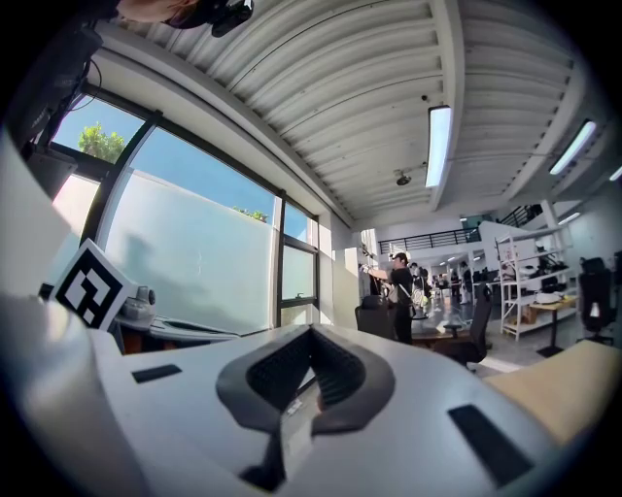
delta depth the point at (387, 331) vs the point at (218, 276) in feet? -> 1.1 ft
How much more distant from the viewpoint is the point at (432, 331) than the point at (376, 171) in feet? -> 1.0 ft
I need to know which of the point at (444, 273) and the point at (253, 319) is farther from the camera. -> the point at (444, 273)
